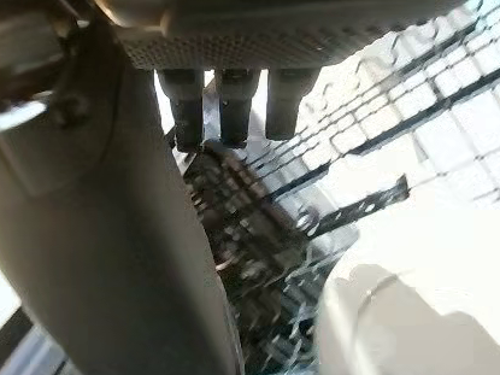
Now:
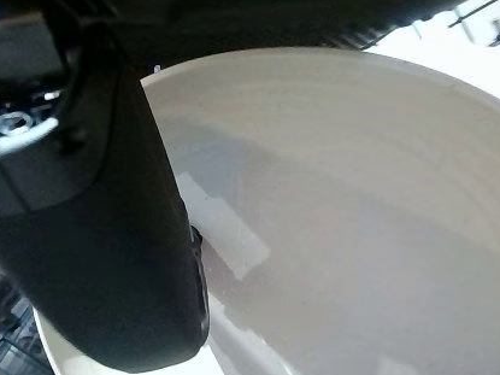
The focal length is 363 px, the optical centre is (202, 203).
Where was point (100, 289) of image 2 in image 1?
on the gripper
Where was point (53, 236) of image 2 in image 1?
on the gripper
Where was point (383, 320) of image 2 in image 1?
out of view
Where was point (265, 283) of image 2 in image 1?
out of view
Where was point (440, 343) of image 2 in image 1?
out of view
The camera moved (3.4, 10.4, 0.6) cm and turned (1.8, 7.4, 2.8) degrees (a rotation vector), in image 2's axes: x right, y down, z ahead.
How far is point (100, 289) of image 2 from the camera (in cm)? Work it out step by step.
Same point in image 1: it moves with the camera, so can't triangulate
Depth by eye ≈ 7.1 cm
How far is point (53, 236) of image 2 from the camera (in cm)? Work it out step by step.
Same point in image 1: it moves with the camera, so can't triangulate
Depth by eye ≈ 6.2 cm
